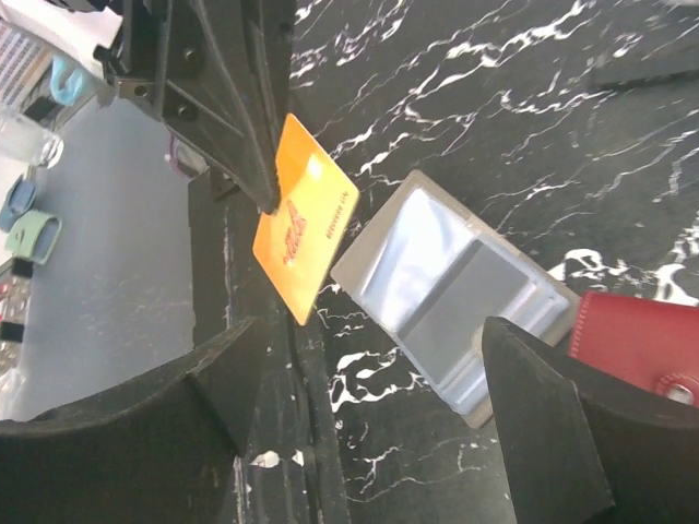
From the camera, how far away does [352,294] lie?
1.148 ft

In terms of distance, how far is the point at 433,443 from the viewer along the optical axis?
1.001 feet

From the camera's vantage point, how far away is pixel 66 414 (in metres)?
0.080

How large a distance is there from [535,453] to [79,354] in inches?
25.24

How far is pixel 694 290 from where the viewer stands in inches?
9.60

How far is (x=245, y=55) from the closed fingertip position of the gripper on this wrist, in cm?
13.6

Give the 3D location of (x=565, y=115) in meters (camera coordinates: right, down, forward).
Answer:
(0.150, -0.102, 0.320)

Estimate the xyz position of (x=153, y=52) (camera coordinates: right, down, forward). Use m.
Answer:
(-0.094, -0.101, 0.234)

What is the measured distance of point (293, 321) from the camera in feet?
1.372

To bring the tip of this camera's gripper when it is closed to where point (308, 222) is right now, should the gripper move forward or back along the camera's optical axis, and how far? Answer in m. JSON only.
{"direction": "forward", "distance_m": 0.056}

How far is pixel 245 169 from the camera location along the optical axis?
22.8cm

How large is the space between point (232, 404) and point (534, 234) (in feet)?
0.817

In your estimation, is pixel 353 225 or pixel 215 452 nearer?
pixel 215 452

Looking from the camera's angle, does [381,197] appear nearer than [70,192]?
Yes

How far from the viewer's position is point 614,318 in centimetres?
23.5

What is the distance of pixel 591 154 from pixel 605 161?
0.41 inches

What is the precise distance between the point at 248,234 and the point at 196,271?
7.9 cm

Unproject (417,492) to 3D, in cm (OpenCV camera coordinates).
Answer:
(4.4, 15.0, 30.1)

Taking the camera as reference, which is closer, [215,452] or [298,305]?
[215,452]

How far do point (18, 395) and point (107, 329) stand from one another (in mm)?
213

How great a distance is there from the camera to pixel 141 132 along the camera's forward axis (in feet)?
2.289

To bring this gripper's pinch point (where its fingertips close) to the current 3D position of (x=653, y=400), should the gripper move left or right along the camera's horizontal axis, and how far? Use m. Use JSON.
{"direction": "right", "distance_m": 0.043}

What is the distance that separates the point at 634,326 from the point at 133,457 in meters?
0.235

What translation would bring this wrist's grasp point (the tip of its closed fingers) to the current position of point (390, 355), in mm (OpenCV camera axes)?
(23, 48, 196)

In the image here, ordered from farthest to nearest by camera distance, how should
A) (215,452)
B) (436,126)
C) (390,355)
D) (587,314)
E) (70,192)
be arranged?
1. (70,192)
2. (436,126)
3. (390,355)
4. (587,314)
5. (215,452)

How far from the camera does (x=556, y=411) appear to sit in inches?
3.41

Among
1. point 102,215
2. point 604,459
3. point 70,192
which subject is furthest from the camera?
point 70,192
